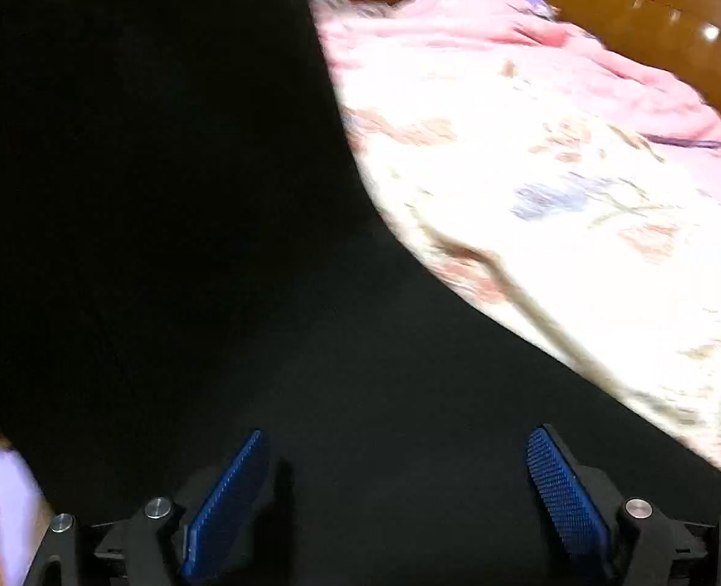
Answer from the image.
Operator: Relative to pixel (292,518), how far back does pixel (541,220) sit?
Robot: 5 inches
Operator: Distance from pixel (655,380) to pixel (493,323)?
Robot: 4 inches
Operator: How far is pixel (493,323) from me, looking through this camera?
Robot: 6 inches
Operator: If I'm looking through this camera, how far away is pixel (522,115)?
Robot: 14 inches
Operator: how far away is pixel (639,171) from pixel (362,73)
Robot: 21 inches
